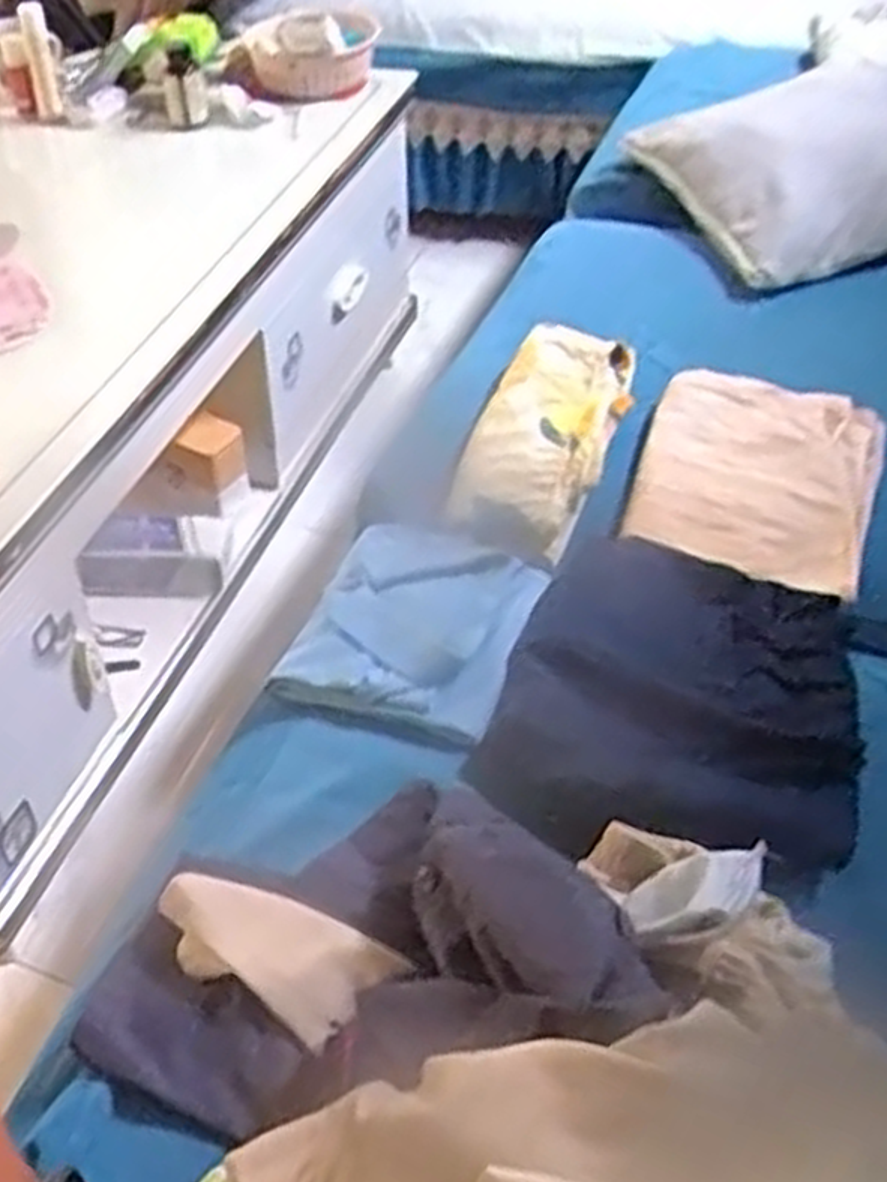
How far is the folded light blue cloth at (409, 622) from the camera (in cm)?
97.3
